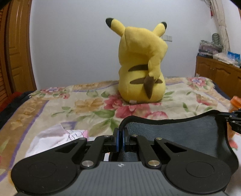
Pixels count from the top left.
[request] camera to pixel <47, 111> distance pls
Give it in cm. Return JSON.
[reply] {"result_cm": 42.2}
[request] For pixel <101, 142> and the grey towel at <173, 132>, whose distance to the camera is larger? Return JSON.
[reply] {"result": "grey towel at <173, 132>"}
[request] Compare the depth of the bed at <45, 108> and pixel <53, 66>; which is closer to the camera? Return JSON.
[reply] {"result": "bed at <45, 108>"}
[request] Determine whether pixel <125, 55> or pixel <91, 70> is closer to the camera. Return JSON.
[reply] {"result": "pixel <125, 55>"}
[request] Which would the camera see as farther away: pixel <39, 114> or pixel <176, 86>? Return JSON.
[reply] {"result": "pixel <176, 86>"}
